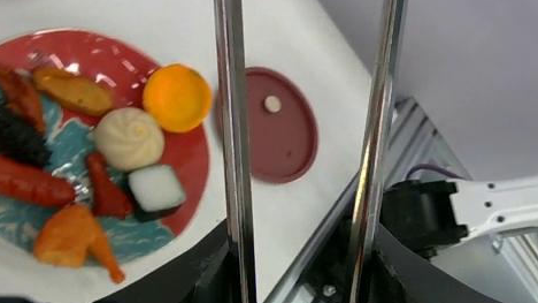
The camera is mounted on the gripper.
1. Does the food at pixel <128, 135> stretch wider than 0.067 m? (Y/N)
N
